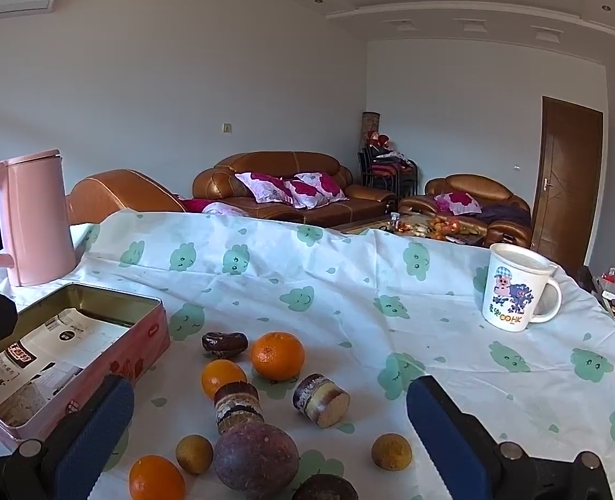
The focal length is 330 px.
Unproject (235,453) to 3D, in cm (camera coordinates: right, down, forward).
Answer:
(-3.7, 11.0, 15.2)

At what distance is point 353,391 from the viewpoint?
10.47 inches

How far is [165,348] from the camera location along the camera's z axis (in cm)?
29.7

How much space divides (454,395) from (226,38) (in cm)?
340.2

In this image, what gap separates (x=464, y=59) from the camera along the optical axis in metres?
3.60

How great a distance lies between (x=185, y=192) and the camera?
278.8 centimetres

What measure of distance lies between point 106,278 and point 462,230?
7.714 ft

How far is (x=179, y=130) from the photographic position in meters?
2.60

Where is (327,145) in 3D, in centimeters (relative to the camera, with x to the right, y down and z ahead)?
(28.6, -136.2, 416.9)

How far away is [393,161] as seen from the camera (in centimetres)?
414.8

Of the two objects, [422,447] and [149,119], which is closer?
[422,447]

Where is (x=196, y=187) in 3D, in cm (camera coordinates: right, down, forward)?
(-96.8, -56.4, 278.4)

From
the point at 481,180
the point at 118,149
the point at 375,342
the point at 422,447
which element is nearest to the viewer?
the point at 422,447

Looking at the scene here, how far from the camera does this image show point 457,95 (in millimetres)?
3806

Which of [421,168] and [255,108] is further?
[421,168]

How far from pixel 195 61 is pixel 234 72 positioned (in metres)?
0.46

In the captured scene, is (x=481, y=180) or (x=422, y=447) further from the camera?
(x=481, y=180)

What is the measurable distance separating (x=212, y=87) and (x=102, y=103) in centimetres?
106.6

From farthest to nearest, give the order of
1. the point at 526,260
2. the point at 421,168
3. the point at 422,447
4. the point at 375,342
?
1. the point at 421,168
2. the point at 526,260
3. the point at 375,342
4. the point at 422,447

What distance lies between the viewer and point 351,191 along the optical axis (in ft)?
12.18

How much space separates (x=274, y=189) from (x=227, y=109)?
1025 millimetres

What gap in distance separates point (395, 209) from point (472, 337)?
3.53m

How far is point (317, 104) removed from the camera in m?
3.88
